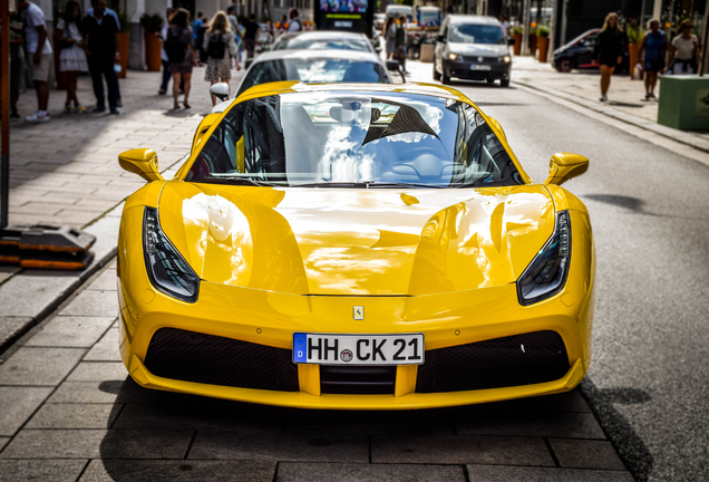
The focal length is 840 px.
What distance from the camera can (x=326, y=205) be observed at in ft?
11.8

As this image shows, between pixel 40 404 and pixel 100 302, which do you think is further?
pixel 100 302

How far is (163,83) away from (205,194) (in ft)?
48.9

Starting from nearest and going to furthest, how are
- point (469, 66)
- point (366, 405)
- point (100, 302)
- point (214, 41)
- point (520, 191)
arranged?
1. point (366, 405)
2. point (520, 191)
3. point (100, 302)
4. point (214, 41)
5. point (469, 66)

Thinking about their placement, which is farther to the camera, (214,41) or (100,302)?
(214,41)

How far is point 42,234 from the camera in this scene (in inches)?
217

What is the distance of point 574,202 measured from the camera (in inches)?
148

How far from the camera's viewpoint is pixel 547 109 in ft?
57.6

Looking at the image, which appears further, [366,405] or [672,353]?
[672,353]

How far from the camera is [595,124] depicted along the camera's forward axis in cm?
1516

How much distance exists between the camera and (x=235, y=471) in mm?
2969

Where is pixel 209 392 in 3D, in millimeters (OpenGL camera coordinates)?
(-531, -551, -3074)

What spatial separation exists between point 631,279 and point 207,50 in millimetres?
10836

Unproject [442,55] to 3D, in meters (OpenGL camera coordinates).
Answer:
(2.51, 5.32, -24.17)

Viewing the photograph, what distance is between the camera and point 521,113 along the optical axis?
1672cm

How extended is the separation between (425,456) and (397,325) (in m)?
0.54

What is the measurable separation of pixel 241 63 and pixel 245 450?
28.1 meters

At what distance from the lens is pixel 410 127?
14.2ft

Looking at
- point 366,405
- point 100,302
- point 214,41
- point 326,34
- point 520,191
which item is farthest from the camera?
point 214,41

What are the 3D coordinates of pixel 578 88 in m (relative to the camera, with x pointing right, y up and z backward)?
(6.03, 4.11, -22.75)

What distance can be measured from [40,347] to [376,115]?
205 cm

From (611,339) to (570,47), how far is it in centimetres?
2680

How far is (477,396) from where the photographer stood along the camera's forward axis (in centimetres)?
307
